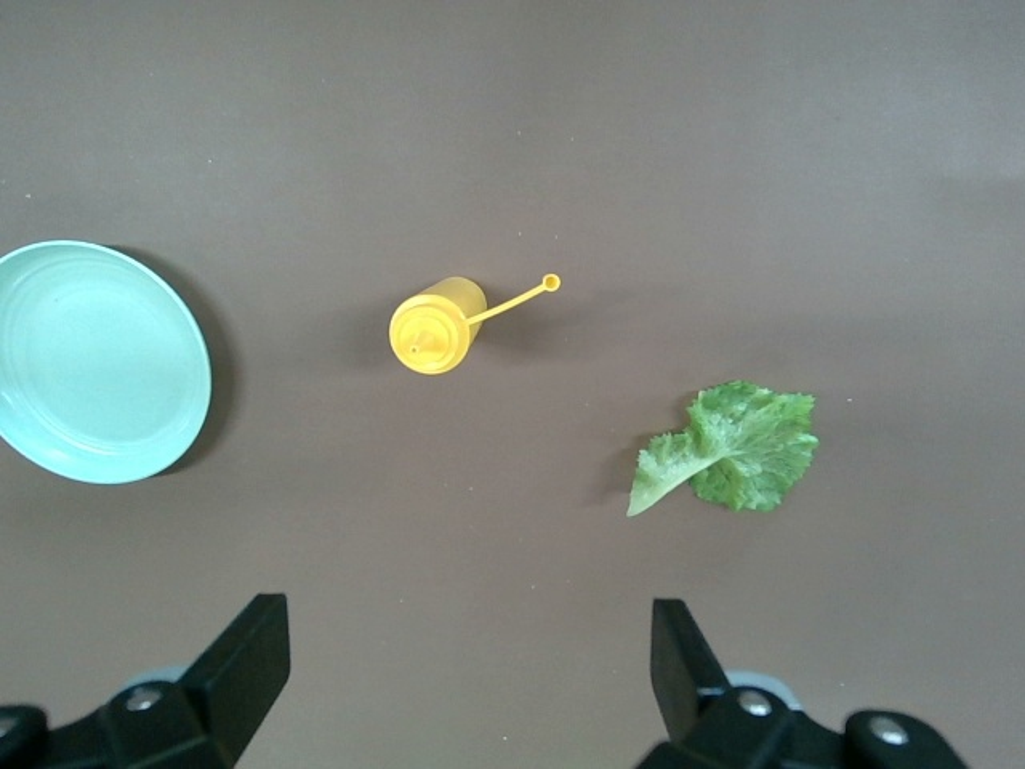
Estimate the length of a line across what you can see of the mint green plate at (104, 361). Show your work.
True size ≈ 19.4 cm
Edges: (105, 247), (105, 483)
Size in pixels = 483 - 247 = 236 px
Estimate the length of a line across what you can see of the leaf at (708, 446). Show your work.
True size ≈ 14.4 cm
Edges: (645, 449), (818, 443)
Size in pixels = √((818 - 645)² + (449 - 443)²) = 173 px
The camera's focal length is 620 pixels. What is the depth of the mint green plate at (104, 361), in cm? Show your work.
Depth = focal length · true size / size in pixels = 620 · 19.4 / 236 = 51.0 cm
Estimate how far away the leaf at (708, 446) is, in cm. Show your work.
Depth = focal length · true size / size in pixels = 620 · 14.4 / 173 = 51.6 cm
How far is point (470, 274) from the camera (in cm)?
48.9
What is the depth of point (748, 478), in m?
0.51
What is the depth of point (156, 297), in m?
0.48
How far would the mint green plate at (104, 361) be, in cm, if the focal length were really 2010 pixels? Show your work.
Depth = focal length · true size / size in pixels = 2010 · 19.4 / 236 = 165.2 cm
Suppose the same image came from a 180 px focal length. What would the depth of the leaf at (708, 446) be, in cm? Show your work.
Depth = focal length · true size / size in pixels = 180 · 14.4 / 173 = 15.0 cm
